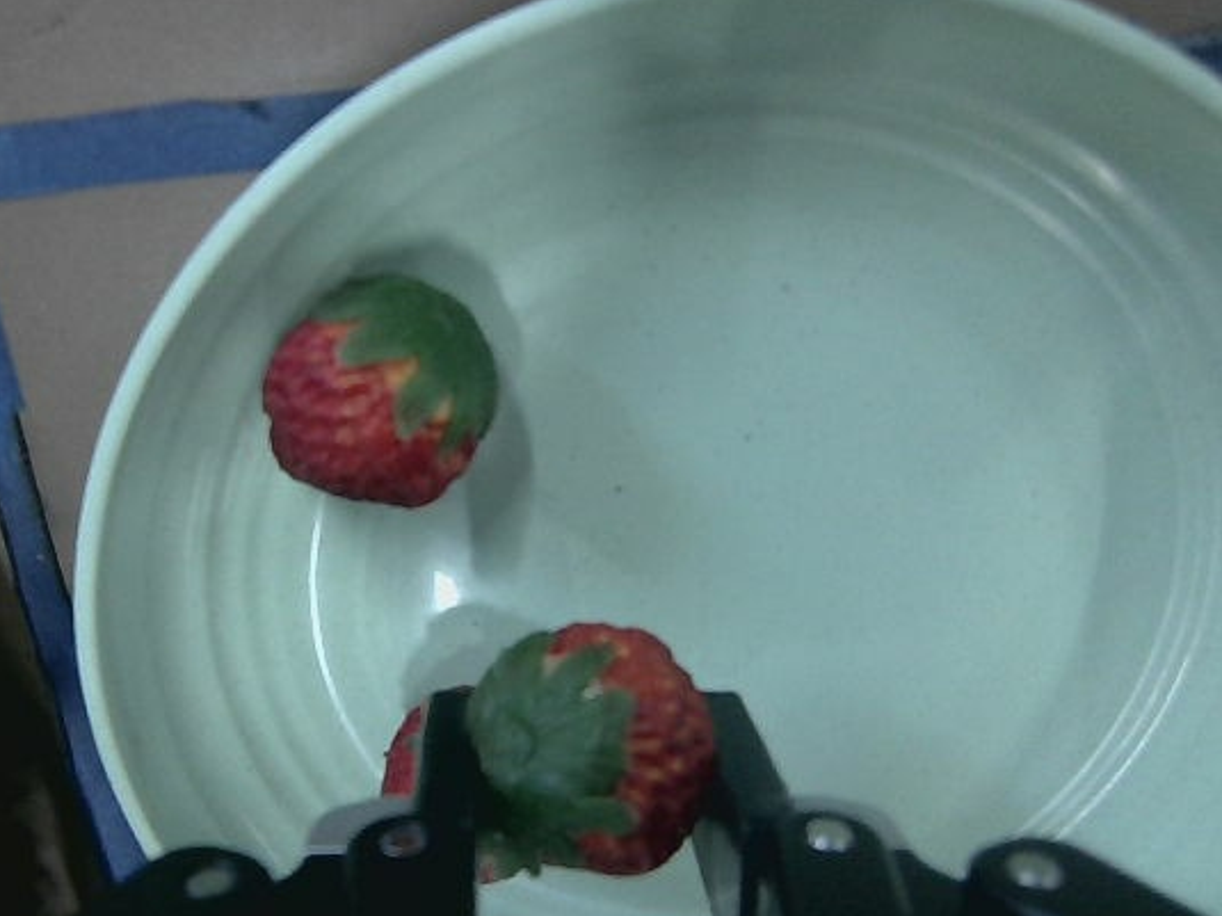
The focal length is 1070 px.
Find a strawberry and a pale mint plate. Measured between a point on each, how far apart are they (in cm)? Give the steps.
Strawberry: pixel (384, 382), depth ≈ 13.7 cm
Pale mint plate: pixel (837, 247), depth ≈ 15.4 cm
Gap in the image plane ≈ 6.7 cm
Depth gap = 15.4 − 13.7 = 1.7 cm
Distance = √(gap in the image plane² + depth gap²) = √(6.7² + 1.7²) = 6.9 cm
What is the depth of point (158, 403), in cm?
14.8
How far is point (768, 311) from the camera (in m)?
0.159
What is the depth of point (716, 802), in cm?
13.4
